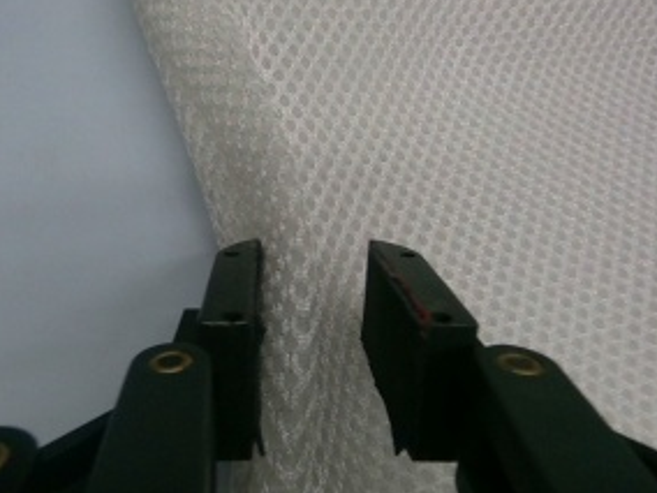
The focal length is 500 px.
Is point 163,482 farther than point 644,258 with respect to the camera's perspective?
No

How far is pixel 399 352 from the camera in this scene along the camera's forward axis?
0.083 m

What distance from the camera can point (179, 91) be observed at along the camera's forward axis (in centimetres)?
11.1

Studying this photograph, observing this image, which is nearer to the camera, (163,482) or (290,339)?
(163,482)

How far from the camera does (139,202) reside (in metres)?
0.116

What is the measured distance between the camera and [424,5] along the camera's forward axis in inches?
6.19

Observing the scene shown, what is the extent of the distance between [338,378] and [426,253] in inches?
1.50

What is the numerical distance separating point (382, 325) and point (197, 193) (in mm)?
48

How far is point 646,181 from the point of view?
15.2cm

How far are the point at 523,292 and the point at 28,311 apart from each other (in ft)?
0.360

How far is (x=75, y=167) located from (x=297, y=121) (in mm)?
55

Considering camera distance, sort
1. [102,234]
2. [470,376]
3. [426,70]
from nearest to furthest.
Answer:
[470,376]
[102,234]
[426,70]

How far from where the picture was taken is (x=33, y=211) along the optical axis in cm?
10.9

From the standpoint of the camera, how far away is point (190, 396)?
61 millimetres

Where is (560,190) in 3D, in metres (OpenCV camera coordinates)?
(0.061, -0.015, 0.140)

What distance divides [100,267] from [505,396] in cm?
8.5

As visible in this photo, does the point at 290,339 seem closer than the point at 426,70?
Yes

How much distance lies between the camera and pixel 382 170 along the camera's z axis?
0.415ft

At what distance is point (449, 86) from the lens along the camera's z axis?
0.485 ft

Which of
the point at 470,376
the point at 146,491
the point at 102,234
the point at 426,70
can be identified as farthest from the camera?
the point at 426,70

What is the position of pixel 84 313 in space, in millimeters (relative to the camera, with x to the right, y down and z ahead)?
(-53, 14, 103)

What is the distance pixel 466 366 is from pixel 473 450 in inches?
0.45

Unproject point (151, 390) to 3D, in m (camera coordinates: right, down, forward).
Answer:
(-0.022, 0.018, 0.061)
